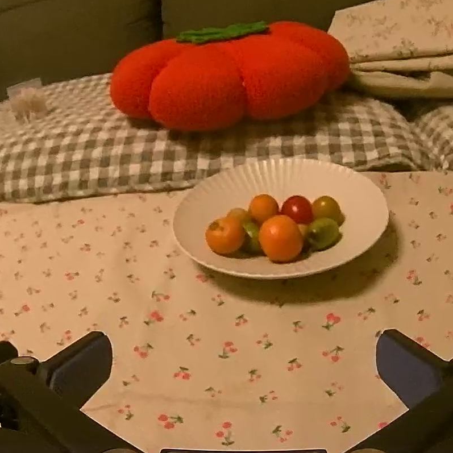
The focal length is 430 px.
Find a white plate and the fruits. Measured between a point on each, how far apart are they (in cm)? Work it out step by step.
White plate: at (357, 192), depth ≈ 43.8 cm
Fruits: at (273, 223), depth ≈ 37.6 cm
Gap across the image ≈ 10.0 cm
Depth gap = 43.8 - 37.6 = 6.2 cm
Total distance = √(gap across the image² + depth gap²) = √(10.0² + 6.2²) = 11.8 cm
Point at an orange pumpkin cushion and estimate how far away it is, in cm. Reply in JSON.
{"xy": [228, 77], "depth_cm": 50.4}
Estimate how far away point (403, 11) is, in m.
0.667
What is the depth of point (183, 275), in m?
0.408
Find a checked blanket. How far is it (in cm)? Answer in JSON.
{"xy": [84, 158], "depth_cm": 56.3}
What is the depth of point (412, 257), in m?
0.391
